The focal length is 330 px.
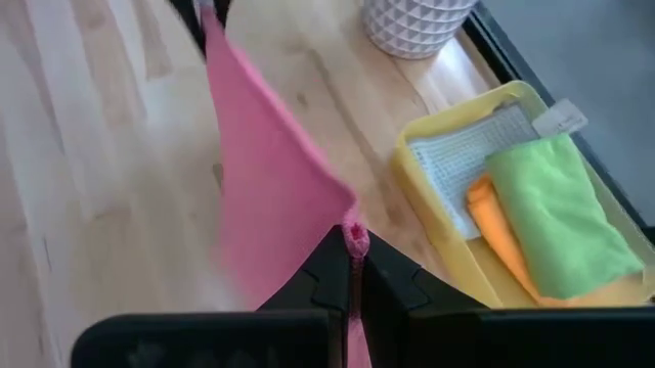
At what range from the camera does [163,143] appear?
35.9cm

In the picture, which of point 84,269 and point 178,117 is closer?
point 84,269

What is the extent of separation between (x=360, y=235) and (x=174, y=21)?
1.434 ft

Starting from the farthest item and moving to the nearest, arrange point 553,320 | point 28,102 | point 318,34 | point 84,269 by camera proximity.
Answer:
point 318,34, point 28,102, point 84,269, point 553,320

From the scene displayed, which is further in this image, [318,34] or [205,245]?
[318,34]

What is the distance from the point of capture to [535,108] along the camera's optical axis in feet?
1.259

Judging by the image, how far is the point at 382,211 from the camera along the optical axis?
37.3cm

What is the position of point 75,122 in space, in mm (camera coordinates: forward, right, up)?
(350, -268, 67)

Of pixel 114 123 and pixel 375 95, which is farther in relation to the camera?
pixel 375 95

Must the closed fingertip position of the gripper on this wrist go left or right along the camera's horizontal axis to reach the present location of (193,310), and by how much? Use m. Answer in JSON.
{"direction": "left", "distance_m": 0.135}

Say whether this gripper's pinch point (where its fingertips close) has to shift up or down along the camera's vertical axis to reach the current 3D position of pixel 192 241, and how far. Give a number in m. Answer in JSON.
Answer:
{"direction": "down", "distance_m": 0.038}

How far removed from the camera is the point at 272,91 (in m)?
0.403

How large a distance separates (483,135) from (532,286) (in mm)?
177

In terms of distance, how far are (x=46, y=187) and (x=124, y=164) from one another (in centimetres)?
7.2

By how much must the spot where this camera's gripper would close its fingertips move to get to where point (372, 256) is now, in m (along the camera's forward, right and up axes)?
(-0.026, 0.001, 0.001)

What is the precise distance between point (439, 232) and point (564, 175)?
0.143 metres

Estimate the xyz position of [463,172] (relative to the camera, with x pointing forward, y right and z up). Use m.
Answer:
(0.378, 0.155, 0.015)

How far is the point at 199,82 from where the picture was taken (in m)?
0.391

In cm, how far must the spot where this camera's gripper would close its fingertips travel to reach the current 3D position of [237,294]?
24.7

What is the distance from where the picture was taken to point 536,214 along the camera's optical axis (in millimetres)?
322

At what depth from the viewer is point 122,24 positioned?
0.401 m

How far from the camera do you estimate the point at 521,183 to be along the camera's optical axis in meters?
0.327

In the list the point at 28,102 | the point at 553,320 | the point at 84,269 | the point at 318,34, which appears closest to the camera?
the point at 553,320

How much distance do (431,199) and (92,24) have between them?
1.453 ft

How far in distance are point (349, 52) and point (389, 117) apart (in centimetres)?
10.6

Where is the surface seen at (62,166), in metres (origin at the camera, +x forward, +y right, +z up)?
(0.333, -0.267, 0.019)

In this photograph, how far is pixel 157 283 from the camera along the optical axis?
0.312 metres
